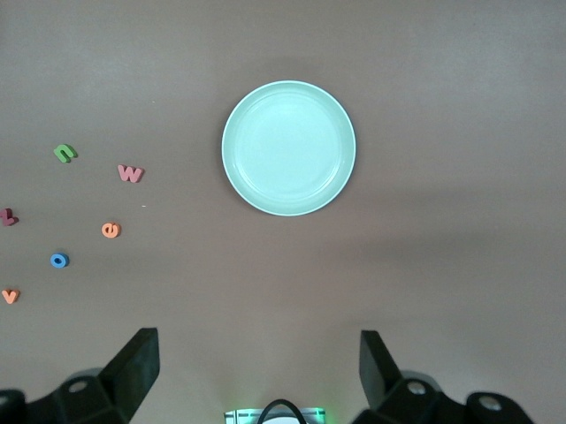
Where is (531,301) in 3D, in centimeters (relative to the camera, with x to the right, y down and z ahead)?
(44.4, 15.9, 61.0)

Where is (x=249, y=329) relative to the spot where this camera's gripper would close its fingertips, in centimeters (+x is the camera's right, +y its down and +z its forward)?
(-5.3, 14.9, 45.2)

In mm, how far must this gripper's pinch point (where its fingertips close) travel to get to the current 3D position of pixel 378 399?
63

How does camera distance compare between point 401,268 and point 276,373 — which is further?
point 276,373

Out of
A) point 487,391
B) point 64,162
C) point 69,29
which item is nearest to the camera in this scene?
point 69,29

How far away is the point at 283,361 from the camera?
2.089 ft

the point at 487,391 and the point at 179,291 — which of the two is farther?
the point at 487,391

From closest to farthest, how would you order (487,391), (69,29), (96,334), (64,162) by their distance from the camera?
(69,29)
(64,162)
(96,334)
(487,391)

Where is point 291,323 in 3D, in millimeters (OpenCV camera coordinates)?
(11, 198, 614)

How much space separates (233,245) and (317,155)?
20.1 centimetres

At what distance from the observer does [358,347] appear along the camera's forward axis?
0.63m

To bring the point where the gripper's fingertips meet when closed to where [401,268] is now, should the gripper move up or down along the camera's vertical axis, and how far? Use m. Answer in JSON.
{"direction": "down", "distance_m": 0.035}

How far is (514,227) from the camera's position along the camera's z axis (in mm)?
571

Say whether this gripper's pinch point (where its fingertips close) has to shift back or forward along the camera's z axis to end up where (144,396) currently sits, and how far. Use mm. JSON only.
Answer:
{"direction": "back", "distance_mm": 32}

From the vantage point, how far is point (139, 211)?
553 millimetres

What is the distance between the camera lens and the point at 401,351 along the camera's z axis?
634 millimetres

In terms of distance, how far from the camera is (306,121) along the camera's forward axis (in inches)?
20.21

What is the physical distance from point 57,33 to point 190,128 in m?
0.22

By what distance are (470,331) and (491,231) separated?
194 mm

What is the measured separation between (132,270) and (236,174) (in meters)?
0.25

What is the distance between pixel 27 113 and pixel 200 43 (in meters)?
0.28

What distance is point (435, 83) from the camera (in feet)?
1.66

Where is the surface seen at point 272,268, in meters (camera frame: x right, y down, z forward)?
(-0.021, 0.093, 0.584)

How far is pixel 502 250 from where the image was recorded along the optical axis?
582 millimetres

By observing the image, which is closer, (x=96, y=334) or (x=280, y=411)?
(x=96, y=334)

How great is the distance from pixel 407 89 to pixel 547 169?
0.881ft

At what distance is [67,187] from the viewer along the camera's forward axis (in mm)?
540
